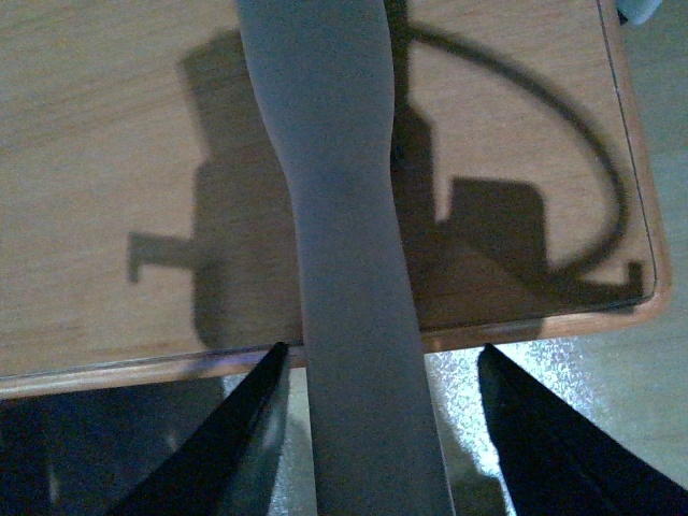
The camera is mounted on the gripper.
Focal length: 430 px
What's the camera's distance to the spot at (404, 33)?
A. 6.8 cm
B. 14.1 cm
B.
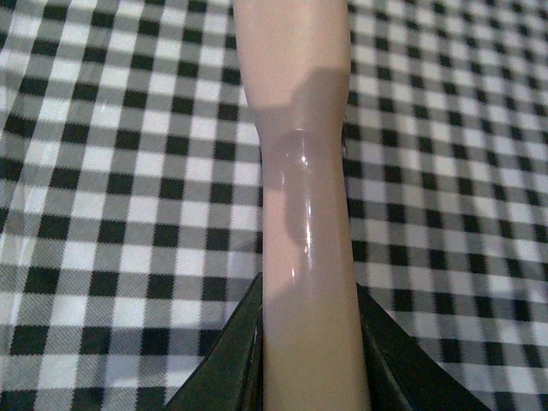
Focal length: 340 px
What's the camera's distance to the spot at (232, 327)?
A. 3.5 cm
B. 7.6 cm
B.
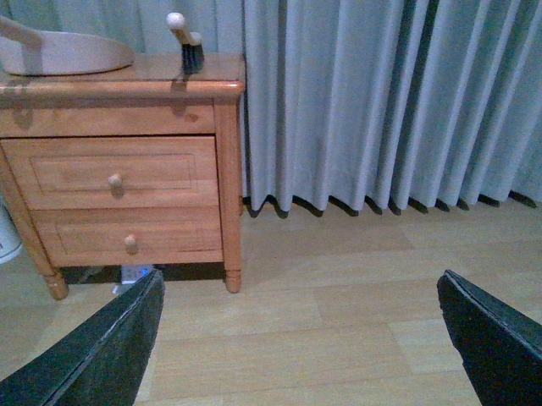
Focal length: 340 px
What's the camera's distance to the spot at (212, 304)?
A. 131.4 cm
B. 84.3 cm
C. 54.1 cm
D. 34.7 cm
B.
